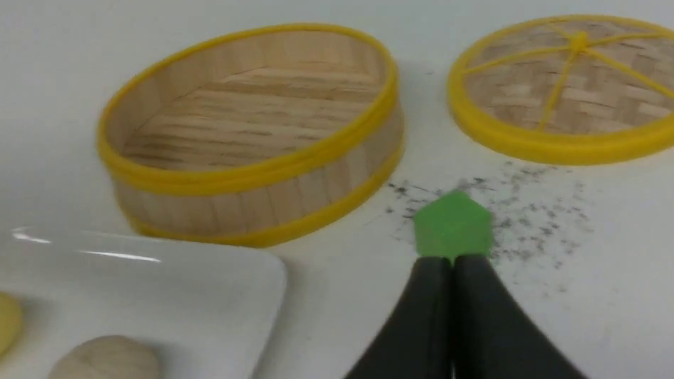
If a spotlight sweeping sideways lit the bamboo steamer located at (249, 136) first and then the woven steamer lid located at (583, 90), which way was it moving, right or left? Right.
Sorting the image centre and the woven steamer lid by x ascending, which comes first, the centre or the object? The centre.
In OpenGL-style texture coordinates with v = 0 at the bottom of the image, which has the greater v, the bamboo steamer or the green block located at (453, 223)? The bamboo steamer.
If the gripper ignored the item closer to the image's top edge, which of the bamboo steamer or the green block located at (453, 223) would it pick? The green block.
